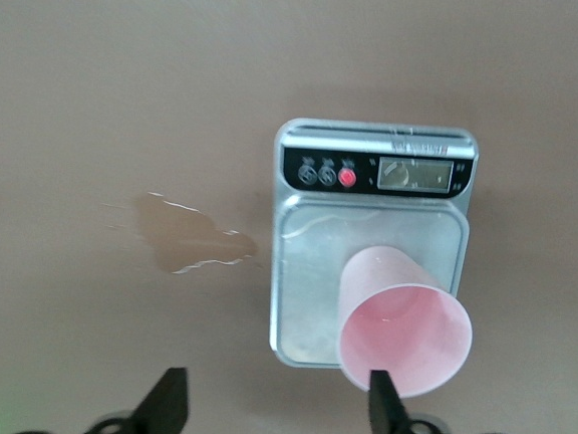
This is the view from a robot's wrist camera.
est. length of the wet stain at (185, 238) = 0.09 m
